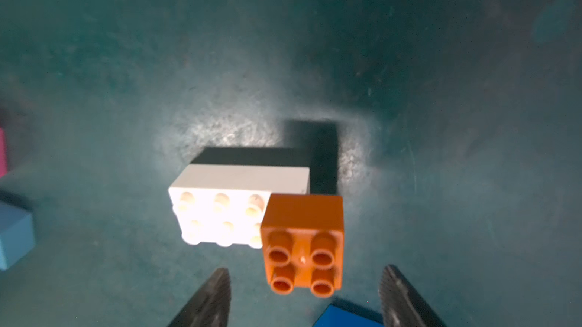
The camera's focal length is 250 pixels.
**Which direction should the orange square brick located at (302, 224) be nudged, right or left, to bring it sideways toward the blue brick located at (5, 228) in the picture?**
left

**If the arm picks up the blue brick located at (5, 228) and sets it down on the orange square brick located at (302, 224), is its sideways motion in the image leftward?**
no

**Would the blue brick located at (5, 228) need a longer hook than the orange square brick located at (302, 224) to pull it in to the camera?**
yes

